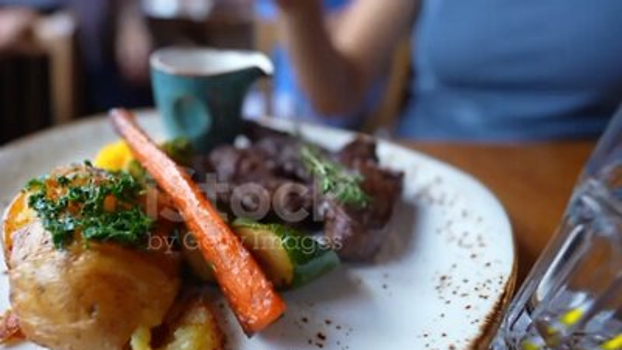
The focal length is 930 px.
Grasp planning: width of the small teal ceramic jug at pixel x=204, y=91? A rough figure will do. To fit around the small teal ceramic jug at pixel x=204, y=91, the fingers should spread 7 centimeters.
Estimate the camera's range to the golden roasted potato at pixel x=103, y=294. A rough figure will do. The range from the camera to the golden roasted potato at pixel x=103, y=294 is 37 centimeters.
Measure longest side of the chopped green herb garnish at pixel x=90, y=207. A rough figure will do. The longest side of the chopped green herb garnish at pixel x=90, y=207 is approximately 5 centimeters.
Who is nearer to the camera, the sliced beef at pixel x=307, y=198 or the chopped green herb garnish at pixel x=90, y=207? From the camera's viewpoint, the closer of the sliced beef at pixel x=307, y=198 and the chopped green herb garnish at pixel x=90, y=207 is the chopped green herb garnish.
